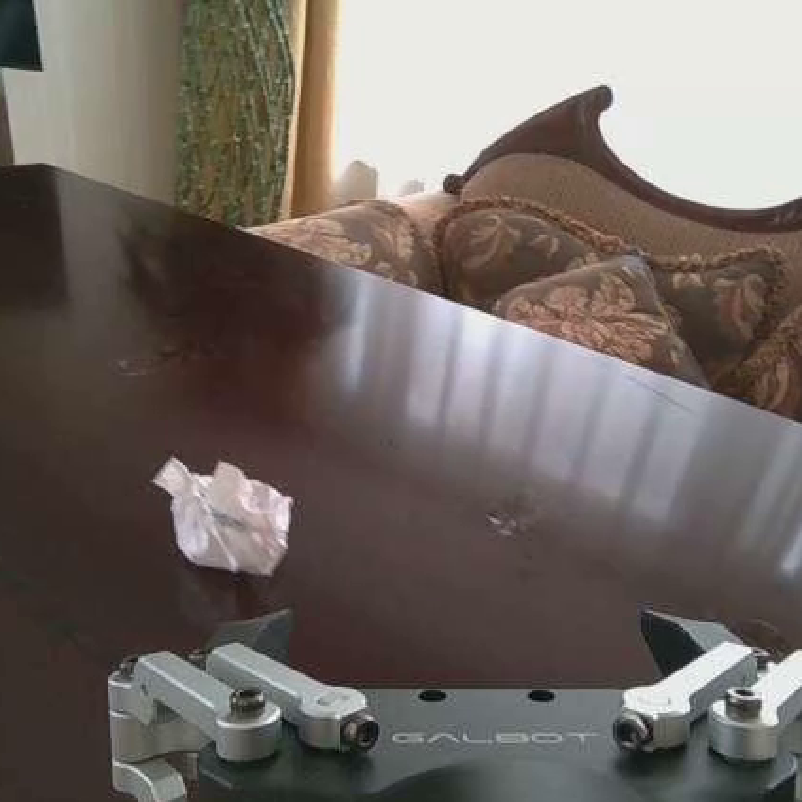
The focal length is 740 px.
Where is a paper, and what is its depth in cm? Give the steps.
Pixel: (227, 519)
Edges: (170, 509), (288, 526)
Size in pixels = sqrt((288 - 170)^2 + (526 - 509)^2) = 119 px
True size ≈ 4.4 cm
Distance = focal length * true size / size in pixels = 740 * 4.4 / 119 = 27.4 cm
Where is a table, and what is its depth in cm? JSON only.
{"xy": [27, 377], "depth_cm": 37.3}
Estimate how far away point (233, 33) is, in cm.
184.6
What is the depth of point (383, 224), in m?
1.540
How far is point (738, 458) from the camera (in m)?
0.405
